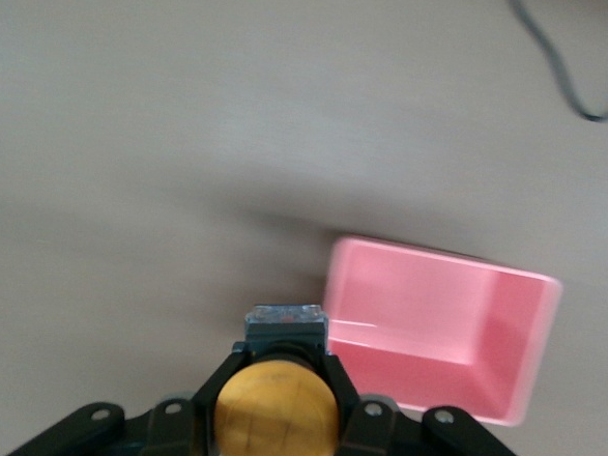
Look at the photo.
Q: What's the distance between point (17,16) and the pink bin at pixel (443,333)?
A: About 42.1 cm
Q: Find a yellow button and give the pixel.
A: (279,418)
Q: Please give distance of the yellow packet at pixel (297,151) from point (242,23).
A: Not in this picture
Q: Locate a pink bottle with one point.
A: No pink bottle in view
